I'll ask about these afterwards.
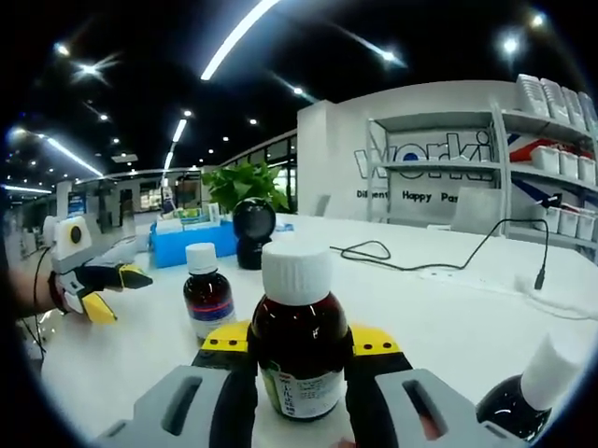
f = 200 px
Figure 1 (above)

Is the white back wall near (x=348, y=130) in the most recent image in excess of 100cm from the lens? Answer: yes
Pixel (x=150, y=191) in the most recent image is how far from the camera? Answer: about 480.5cm
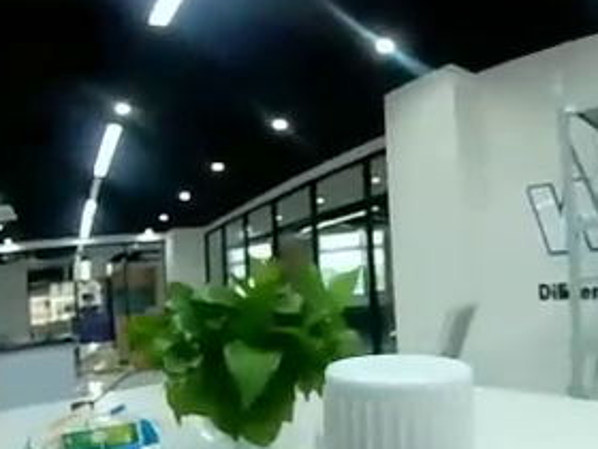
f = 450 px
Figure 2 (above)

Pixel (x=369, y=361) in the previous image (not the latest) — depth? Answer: about 6.4cm
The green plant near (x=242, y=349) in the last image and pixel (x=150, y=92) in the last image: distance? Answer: about 368.5cm
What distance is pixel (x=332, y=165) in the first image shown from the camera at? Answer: about 302.2cm
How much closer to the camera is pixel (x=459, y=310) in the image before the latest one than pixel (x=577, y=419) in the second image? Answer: 42.2cm
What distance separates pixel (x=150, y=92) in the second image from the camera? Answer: about 373.2cm
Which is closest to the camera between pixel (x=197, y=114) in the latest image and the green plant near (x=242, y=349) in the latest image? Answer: the green plant near (x=242, y=349) in the latest image
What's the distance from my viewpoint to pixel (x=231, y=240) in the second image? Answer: about 688.7cm
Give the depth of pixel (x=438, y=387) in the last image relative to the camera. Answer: about 7.1cm
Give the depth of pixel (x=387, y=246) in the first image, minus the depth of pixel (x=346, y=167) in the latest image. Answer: -455.4cm
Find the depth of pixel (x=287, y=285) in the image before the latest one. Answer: about 7.3cm
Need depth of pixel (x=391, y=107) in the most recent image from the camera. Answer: about 347.7cm
